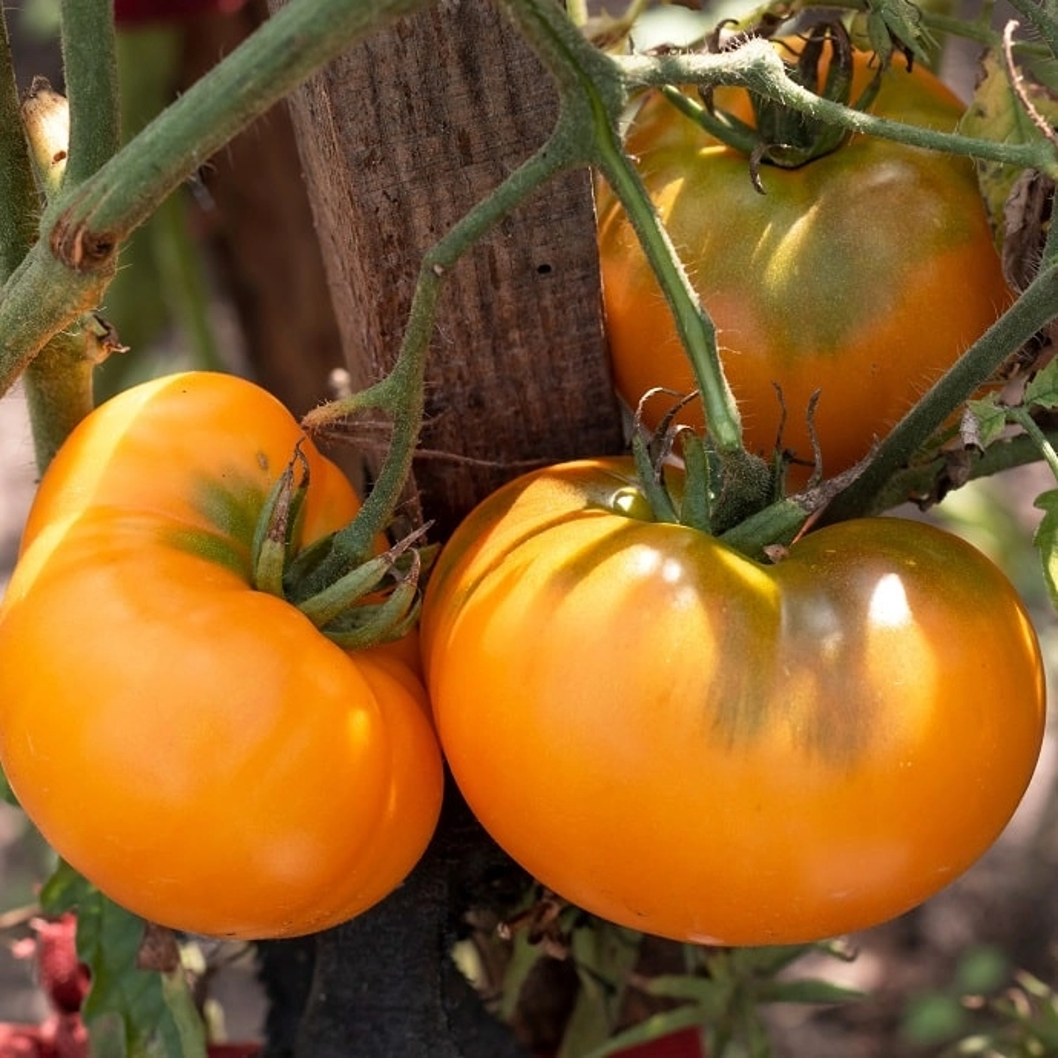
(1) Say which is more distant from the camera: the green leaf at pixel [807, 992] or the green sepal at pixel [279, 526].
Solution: the green leaf
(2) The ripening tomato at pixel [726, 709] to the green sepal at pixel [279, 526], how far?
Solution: 8.1 centimeters
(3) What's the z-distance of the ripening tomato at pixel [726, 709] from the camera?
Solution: 32.4 centimeters
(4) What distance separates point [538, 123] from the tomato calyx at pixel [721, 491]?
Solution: 7.2 centimeters
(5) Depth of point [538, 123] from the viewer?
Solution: 36.8 centimeters
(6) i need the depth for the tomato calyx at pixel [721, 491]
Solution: 34.4 centimeters
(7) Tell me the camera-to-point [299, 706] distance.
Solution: 33.8 centimeters
